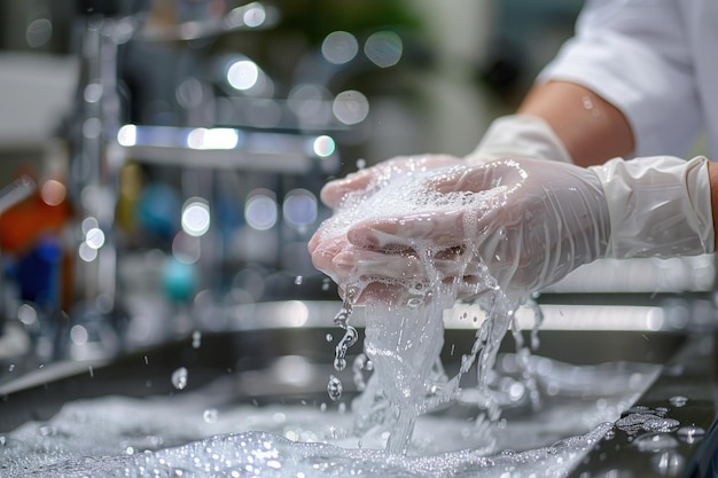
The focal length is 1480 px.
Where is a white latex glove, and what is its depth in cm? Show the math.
Location: (533, 222)
Edge pixels: (313, 257), (709, 198)
Apparent size = √((709 - 313)² + (257 - 198)²) = 400 px
Real size ≈ 22.0 cm
Depth = focal length · real size / apparent size = 1480 · 22.0 / 400 = 81.4 cm
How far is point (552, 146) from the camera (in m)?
1.023
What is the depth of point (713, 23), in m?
1.071
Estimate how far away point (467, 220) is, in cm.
78.1
